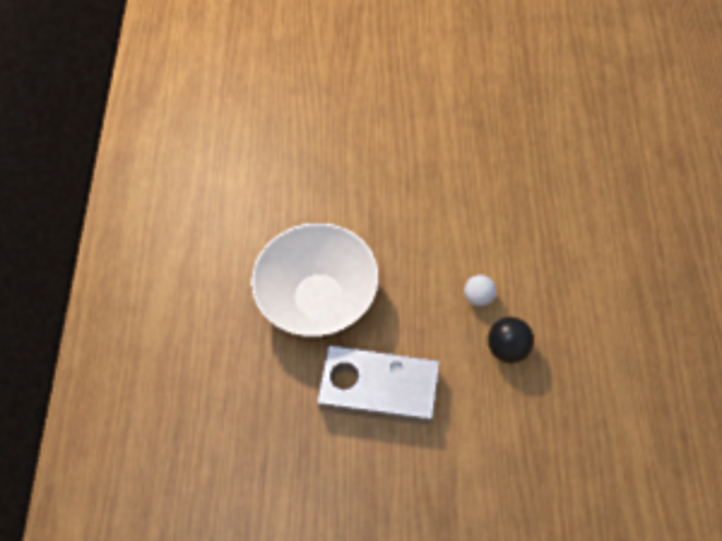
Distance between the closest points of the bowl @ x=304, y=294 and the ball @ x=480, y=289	11.3 cm
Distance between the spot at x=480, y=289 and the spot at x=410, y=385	14.9 cm
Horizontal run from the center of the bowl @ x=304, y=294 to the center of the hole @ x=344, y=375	12.1 cm
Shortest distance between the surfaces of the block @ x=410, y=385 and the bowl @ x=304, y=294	1.8 cm
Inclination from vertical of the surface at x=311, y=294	89°
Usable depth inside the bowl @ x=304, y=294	5.3 cm
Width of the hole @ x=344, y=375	3.5 cm
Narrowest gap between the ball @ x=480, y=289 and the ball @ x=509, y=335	2.9 cm
